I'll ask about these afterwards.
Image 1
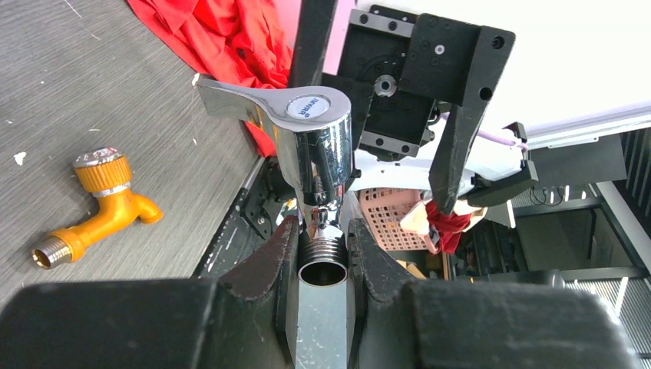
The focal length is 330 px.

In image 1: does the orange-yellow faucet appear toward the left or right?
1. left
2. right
1
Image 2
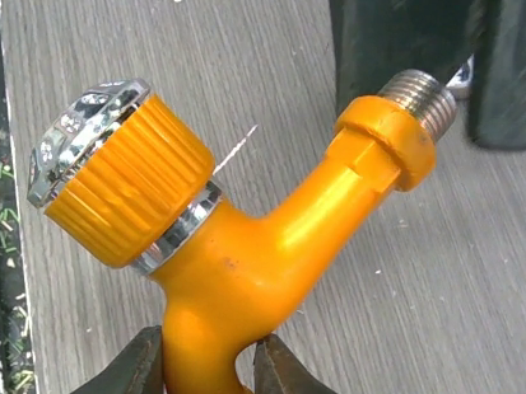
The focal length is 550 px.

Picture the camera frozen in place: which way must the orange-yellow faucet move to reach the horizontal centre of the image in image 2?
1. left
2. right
2
